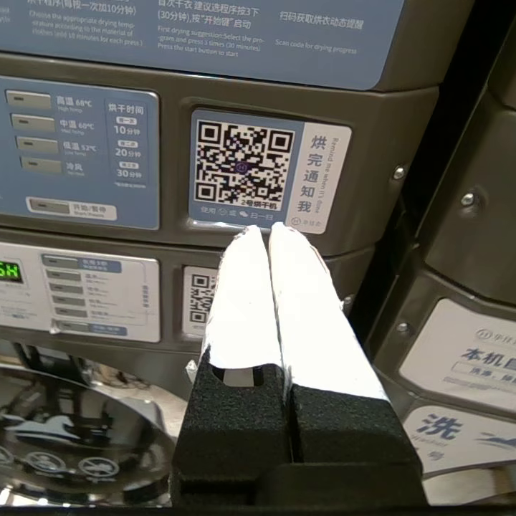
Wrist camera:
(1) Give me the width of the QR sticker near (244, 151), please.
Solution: approx. 6.2 cm
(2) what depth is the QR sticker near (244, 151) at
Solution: approx. 30.1 cm
